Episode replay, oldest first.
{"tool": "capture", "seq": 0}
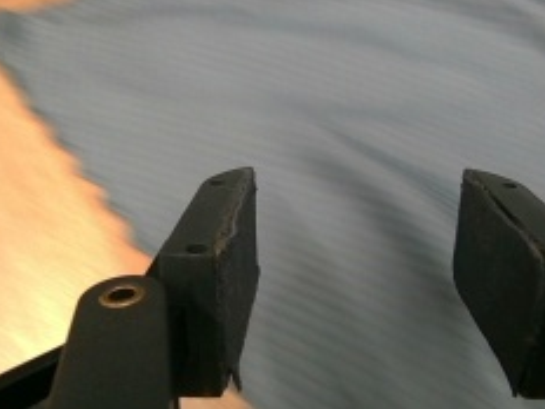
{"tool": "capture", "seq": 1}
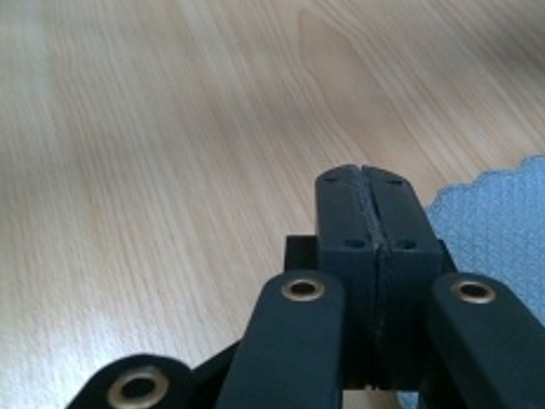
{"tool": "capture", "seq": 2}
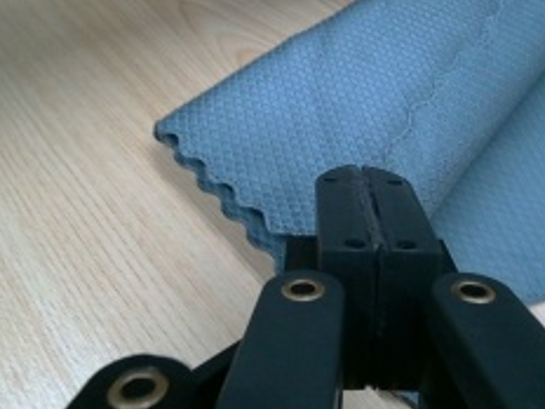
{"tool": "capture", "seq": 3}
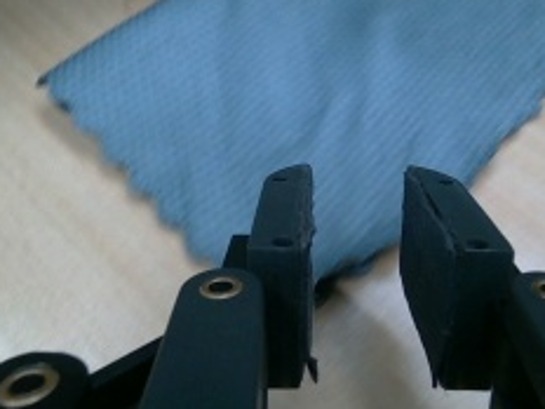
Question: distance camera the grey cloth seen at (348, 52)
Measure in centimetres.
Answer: The camera is separated from the grey cloth seen at (348, 52) by 17.4 cm.

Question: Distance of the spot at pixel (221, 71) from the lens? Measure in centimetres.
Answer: The depth of the spot at pixel (221, 71) is 17.5 cm.

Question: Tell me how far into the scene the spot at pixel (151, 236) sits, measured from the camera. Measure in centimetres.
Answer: Along the camera's viewing axis, the spot at pixel (151, 236) is 14.2 cm out.

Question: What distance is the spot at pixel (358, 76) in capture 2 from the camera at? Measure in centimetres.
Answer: The image puts the spot at pixel (358, 76) in capture 2 at a depth of 17.0 cm.

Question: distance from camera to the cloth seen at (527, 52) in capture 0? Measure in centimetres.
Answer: From where the picture was taken, the cloth seen at (527, 52) in capture 0 is about 14.7 cm away.

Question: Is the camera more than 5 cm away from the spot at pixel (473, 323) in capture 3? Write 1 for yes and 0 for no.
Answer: 1

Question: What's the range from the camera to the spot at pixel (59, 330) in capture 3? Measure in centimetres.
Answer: Looking through the camera, the spot at pixel (59, 330) in capture 3 is about 13.0 cm away.

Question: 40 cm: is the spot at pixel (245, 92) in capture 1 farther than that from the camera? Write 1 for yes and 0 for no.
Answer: 0

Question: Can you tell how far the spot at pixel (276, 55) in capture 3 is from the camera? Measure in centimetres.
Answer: The depth of the spot at pixel (276, 55) in capture 3 is 17.7 cm.

